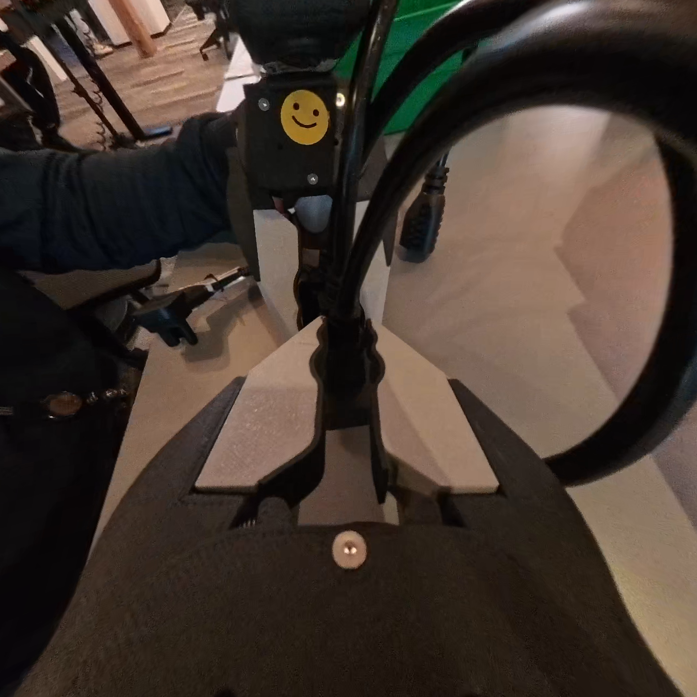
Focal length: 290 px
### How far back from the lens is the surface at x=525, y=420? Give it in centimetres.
I'd estimate 18.0cm.

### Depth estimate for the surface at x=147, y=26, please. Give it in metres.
Depth: 3.612m.

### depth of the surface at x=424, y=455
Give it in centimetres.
Depth: 7.1cm.

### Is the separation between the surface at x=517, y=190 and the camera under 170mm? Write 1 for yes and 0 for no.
0

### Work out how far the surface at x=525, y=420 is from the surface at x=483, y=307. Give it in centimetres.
I'd say 8.8cm.

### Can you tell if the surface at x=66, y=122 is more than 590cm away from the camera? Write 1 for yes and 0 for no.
0

